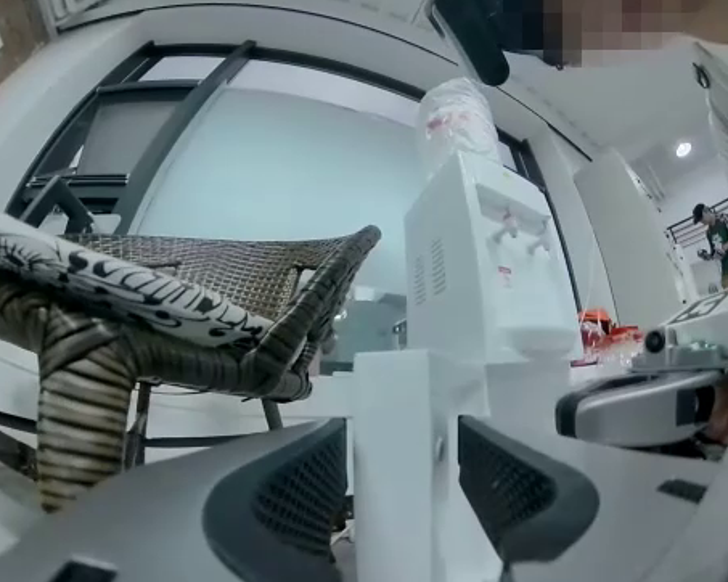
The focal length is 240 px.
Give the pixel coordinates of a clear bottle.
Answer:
[460, 118]

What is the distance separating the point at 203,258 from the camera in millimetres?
479

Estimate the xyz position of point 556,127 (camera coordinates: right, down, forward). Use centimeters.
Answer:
(187.2, -170.2, 171.5)

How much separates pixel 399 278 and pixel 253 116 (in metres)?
1.243

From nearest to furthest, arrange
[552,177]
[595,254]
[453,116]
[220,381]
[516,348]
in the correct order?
[220,381] < [516,348] < [453,116] < [595,254] < [552,177]

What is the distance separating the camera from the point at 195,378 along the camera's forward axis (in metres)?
0.096

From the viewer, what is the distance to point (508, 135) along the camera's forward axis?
75.02 inches

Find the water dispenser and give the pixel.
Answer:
(484, 266)

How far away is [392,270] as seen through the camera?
1.107 m

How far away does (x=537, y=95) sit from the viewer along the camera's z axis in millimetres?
1644

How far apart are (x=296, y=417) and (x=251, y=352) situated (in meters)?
0.470

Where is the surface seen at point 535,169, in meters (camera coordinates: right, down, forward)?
(1.549, -1.159, 1.771)

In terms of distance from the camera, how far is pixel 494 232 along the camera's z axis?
1.430ft

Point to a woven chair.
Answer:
(122, 296)

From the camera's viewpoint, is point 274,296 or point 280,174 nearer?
point 274,296

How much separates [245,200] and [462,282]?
1025 millimetres

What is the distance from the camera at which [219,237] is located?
0.950m

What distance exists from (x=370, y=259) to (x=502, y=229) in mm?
717

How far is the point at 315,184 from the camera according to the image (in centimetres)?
114.2

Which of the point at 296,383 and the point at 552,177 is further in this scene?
the point at 552,177
